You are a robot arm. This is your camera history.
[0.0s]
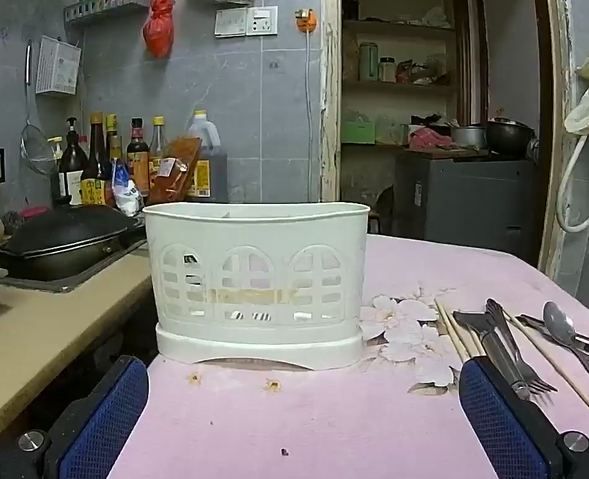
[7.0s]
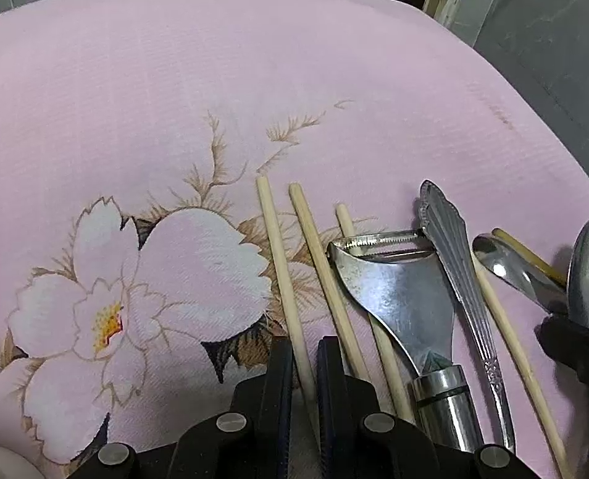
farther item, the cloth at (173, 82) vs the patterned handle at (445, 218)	the cloth
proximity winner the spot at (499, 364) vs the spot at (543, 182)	the spot at (499, 364)
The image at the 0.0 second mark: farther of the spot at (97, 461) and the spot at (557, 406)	the spot at (557, 406)
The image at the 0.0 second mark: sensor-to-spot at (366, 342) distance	34.5 cm
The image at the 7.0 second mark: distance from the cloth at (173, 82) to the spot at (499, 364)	20.2 cm
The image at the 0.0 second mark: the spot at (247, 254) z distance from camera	28.0 cm
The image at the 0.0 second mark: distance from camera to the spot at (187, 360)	31.0 cm
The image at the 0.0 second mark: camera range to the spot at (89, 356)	35.1 cm
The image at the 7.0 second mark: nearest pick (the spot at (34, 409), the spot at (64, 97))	the spot at (34, 409)
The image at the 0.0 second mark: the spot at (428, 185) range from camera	133.2 cm
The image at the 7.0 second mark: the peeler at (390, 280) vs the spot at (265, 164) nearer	the peeler at (390, 280)
